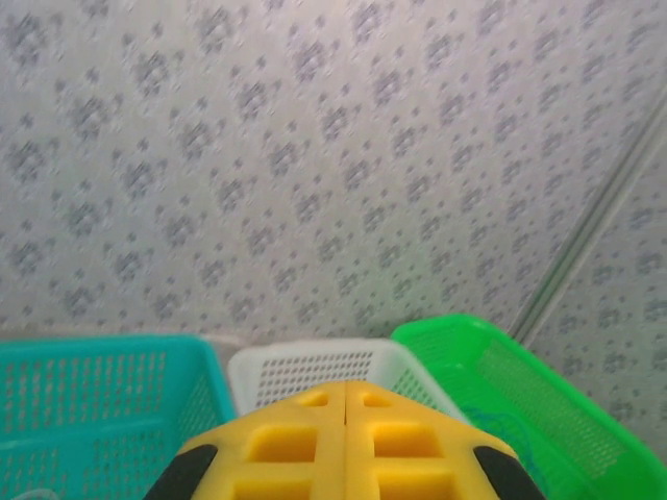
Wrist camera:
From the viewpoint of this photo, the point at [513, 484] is 5.4 centimeters away.
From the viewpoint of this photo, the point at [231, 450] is 6.2 centimeters away.
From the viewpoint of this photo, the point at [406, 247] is 72.3 centimeters away.
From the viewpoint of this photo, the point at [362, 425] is 7.0 centimeters away.
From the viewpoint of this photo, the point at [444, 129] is 62.7 centimeters away.
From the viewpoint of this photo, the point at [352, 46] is 51.8 centimeters away.
